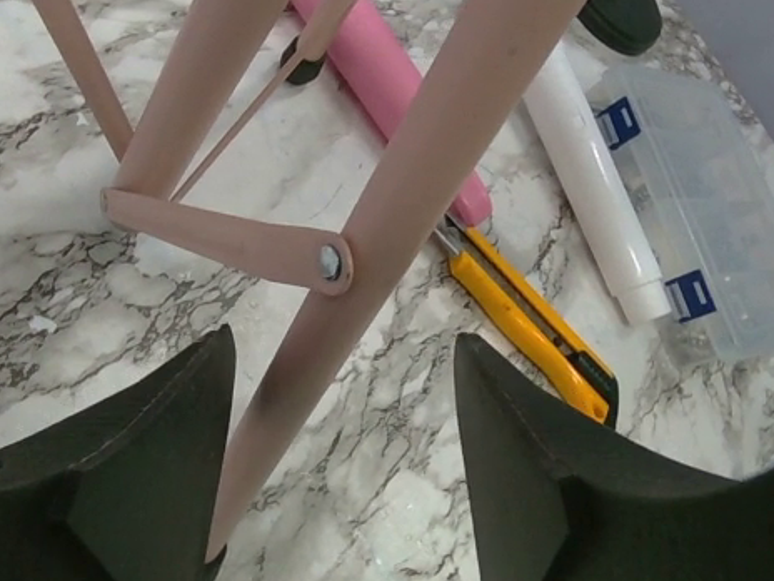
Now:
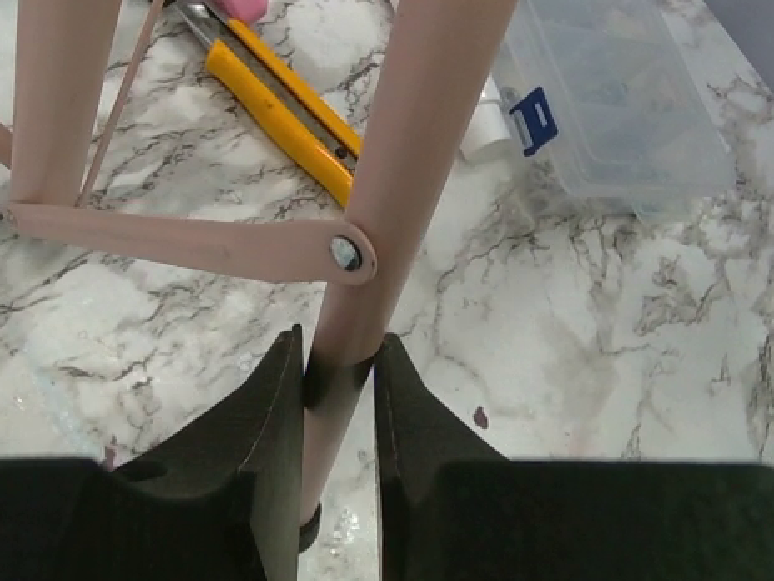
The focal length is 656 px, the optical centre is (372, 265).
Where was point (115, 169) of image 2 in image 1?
[402, 379]
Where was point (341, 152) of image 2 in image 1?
[557, 341]
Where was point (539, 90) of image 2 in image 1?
[697, 272]
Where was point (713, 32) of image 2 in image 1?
[773, 157]
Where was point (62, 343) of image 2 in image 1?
[397, 547]
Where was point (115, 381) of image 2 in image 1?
[436, 575]
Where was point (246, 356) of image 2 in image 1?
hidden
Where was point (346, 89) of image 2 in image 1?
[538, 269]
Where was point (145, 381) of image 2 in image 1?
[454, 571]
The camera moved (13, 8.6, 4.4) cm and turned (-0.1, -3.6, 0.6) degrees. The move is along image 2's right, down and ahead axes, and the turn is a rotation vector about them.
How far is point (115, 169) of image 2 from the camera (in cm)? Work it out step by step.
Match in image 1: (402, 379)
Lens distortion: small
Without the rotation = (402, 379) rotated by (0.1, 3.6, -0.6) degrees = (445, 378)
Parallax in x = 445 − 115 = 330 px
Pixels from centre = 445 − 372 = 73 px
Depth = (focal length × move right − pixels from centre × move ahead) ÷ parallax = (656 × 13 − 73 × 4.4) ÷ 330 = (8528 − 321.2) ÷ 330 = 8206.8 ÷ 330 = 24.9 cm
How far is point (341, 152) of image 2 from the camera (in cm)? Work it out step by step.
Match in image 1: (557, 341)
Lens distortion: small
Without the rotation = (557, 341) rotated by (0.1, 3.6, -0.6) degrees = (603, 339)
Parallax in x = 603 − 341 = 262 px
Pixels from centre = 603 − 372 = 231 px
Depth = (focal length × move right − pixels from centre × move ahead) ÷ parallax = (656 × 13 − 231 × 4.4) ÷ 262 = (8528 − 1016.4) ÷ 262 = 7511.6 ÷ 262 = 28.7 cm
